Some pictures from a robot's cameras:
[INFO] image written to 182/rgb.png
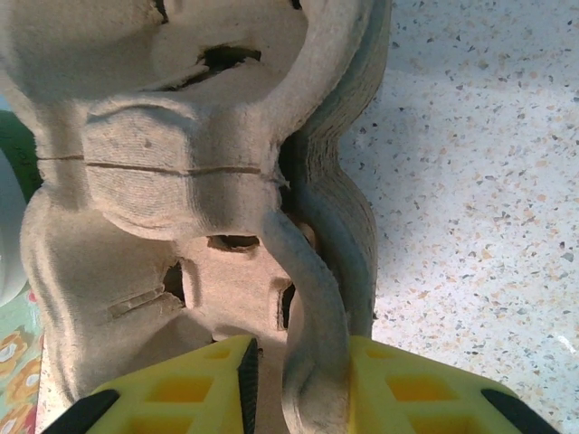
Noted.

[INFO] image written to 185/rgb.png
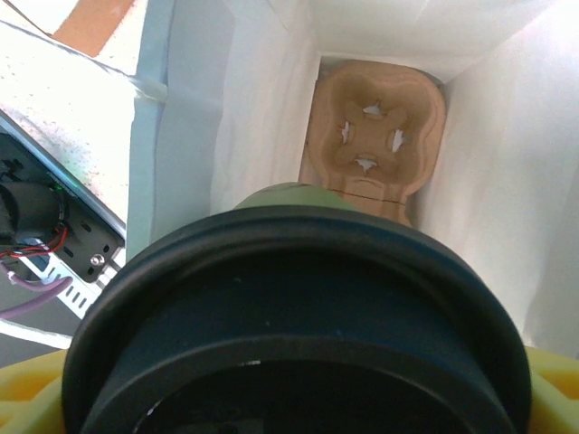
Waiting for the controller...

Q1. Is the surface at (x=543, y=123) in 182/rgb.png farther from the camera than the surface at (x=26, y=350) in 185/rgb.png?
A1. no

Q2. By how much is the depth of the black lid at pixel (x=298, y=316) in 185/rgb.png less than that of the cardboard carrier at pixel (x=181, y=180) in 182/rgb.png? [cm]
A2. 2.8

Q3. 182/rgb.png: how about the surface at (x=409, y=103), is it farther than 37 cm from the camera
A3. no

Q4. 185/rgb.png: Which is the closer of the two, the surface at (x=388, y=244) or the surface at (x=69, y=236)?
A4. surface at (x=388, y=244)

